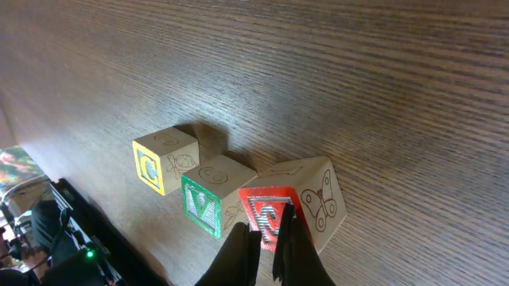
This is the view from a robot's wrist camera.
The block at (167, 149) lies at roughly 0.155 m from the camera.
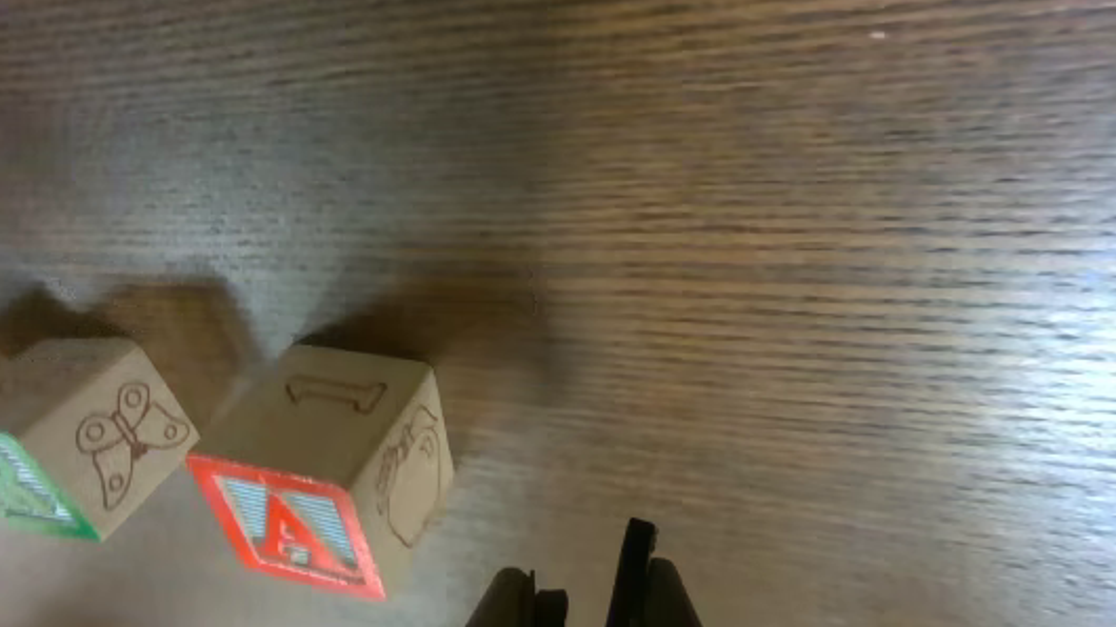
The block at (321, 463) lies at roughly 0.101 m from the camera.
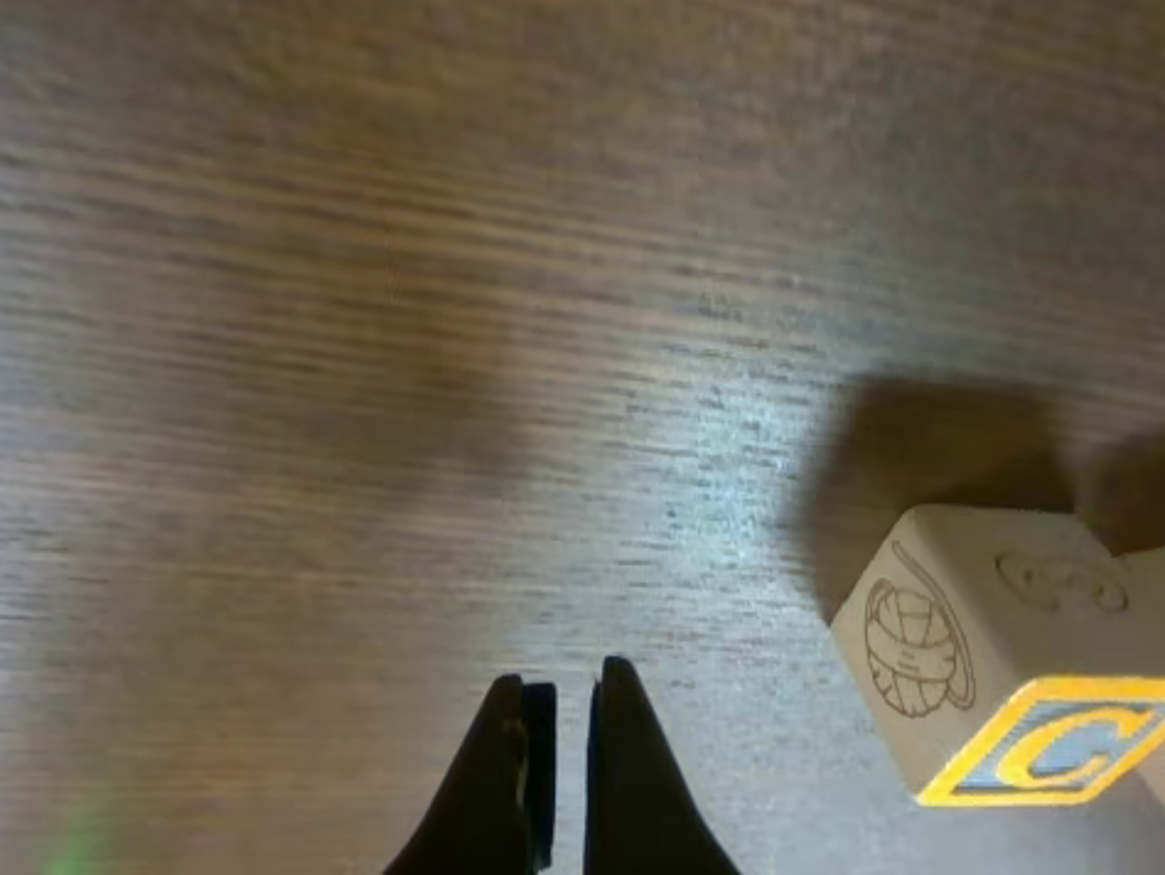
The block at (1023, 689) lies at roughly 0.097 m from the camera.
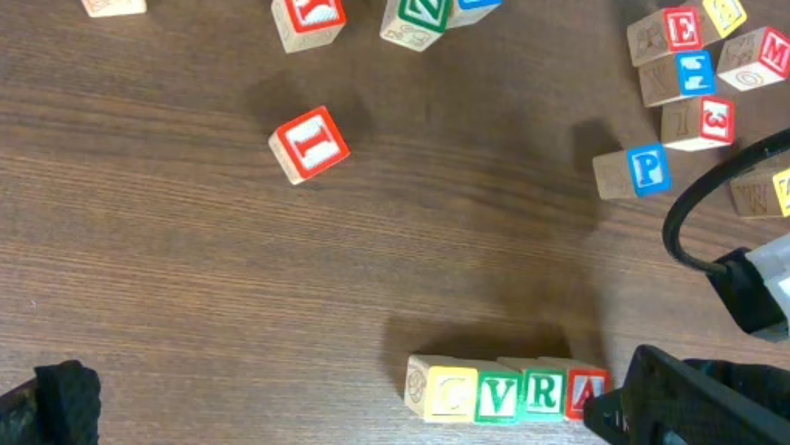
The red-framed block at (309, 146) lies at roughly 0.264 m from the camera.
